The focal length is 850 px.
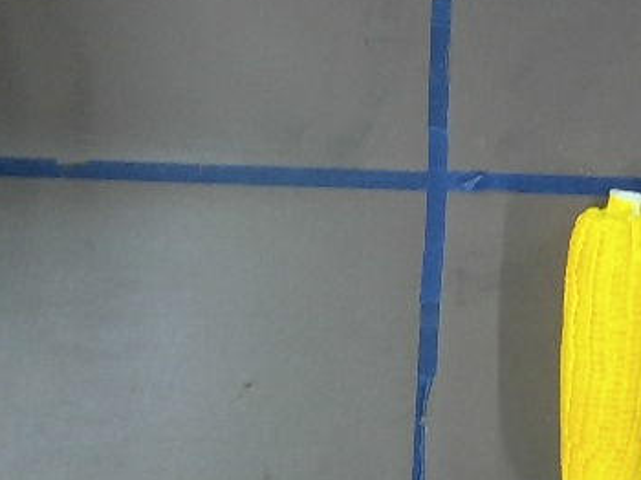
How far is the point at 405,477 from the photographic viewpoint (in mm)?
448

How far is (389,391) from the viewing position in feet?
1.445

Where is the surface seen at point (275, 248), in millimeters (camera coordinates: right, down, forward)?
(-22, 4, 433)

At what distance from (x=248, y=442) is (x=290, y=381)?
4.0 cm

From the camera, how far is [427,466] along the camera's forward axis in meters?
0.445

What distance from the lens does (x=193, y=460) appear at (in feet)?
1.502

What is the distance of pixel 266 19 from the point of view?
41.4 cm

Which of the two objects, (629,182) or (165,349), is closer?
(629,182)

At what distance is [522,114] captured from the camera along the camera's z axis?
0.408 meters

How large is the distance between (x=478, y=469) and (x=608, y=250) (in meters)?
0.142

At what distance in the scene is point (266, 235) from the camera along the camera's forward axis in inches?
17.04

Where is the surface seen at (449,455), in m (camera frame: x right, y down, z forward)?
(0.067, 0.112, 0.443)

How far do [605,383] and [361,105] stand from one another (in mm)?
176

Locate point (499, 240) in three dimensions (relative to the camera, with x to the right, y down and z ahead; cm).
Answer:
(8.9, 0.1, 42.1)

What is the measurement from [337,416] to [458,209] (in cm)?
12.5

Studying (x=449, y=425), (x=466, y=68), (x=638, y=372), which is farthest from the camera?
(x=449, y=425)

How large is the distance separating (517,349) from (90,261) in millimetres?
220

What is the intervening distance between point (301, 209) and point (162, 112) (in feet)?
0.271

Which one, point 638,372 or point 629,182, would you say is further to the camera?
point 629,182

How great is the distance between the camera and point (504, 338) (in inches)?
16.90

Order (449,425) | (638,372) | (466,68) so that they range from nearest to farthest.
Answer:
(638,372) < (466,68) < (449,425)

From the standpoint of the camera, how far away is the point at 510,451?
1.442 ft
